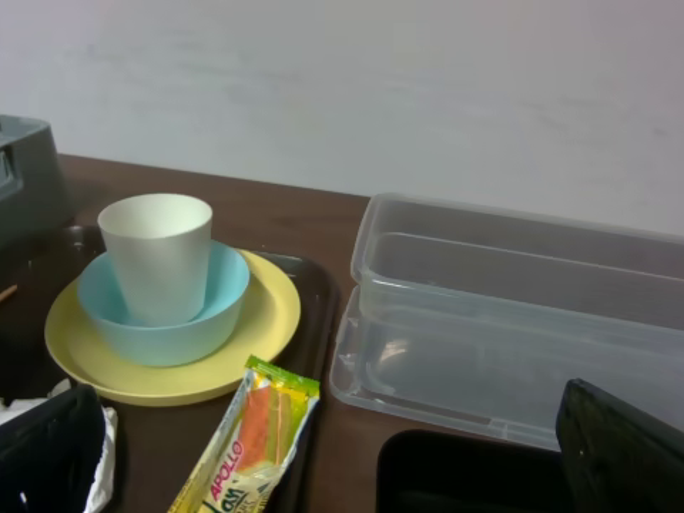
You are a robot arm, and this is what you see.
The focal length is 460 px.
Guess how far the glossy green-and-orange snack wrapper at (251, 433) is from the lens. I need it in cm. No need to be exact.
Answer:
Roughly 26 cm
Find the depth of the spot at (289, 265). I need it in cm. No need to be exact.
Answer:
Roughly 44 cm
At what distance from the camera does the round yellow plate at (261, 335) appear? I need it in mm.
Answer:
Roughly 349 mm
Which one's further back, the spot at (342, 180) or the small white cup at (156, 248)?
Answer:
The spot at (342, 180)
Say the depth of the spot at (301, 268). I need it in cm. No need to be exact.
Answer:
Roughly 44 cm
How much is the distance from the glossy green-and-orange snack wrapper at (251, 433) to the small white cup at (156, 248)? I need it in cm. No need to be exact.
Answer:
Roughly 13 cm
